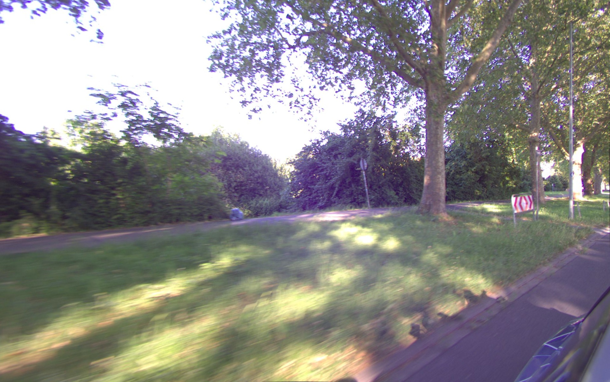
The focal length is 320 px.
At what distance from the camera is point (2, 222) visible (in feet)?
29.0

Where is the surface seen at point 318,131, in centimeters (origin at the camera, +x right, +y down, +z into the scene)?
(146, -445, 2631)

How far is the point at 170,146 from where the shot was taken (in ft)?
41.2

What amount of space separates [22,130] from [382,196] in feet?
56.4

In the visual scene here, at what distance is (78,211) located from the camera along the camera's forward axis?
8649 millimetres

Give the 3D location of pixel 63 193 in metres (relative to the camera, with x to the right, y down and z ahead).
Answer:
(-7.26, 0.19, 9.64)

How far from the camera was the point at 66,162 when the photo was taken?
10.4m

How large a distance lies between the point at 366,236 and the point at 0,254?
697 cm

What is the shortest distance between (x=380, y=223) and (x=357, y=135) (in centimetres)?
1457

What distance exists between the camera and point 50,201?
965cm

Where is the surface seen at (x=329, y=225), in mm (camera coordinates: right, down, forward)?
(797, 1011, 8744)

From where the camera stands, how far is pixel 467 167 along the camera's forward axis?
28242 millimetres

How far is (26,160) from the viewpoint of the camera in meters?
8.32

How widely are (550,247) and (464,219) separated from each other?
13.6ft

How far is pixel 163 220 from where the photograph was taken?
10074 millimetres

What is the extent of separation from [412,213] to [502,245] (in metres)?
4.51

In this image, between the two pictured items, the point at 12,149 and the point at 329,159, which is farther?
the point at 329,159

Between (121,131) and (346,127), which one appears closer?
(121,131)

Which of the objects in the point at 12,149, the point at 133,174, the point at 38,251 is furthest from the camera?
the point at 133,174

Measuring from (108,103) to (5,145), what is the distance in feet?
10.5

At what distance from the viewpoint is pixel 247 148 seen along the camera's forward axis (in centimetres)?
2692

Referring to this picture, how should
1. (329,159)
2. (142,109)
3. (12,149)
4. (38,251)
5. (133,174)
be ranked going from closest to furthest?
(38,251)
(12,149)
(133,174)
(142,109)
(329,159)
